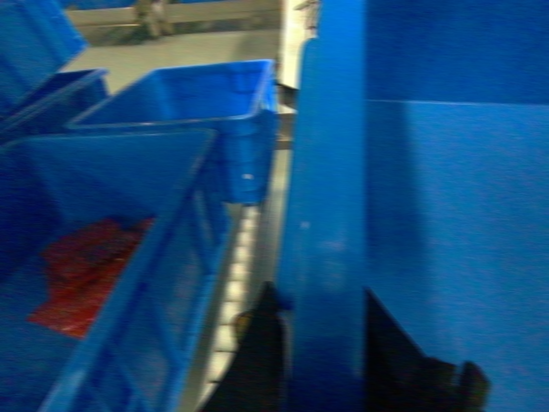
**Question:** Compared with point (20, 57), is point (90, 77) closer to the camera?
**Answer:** no

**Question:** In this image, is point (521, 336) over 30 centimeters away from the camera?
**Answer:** no

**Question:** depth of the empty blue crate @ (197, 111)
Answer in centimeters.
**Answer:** 93.3 centimeters

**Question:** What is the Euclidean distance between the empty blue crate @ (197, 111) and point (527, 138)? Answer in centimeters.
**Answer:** 81.7 centimeters

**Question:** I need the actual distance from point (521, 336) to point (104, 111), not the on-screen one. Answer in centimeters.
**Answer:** 73.1 centimeters

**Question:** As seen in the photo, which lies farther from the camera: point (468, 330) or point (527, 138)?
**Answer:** point (527, 138)

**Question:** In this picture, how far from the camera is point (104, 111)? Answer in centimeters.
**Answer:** 67.2 centimeters

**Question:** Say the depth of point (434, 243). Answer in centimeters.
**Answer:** 24.0 centimeters

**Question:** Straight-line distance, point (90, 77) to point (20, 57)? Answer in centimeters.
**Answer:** 17.2 centimeters

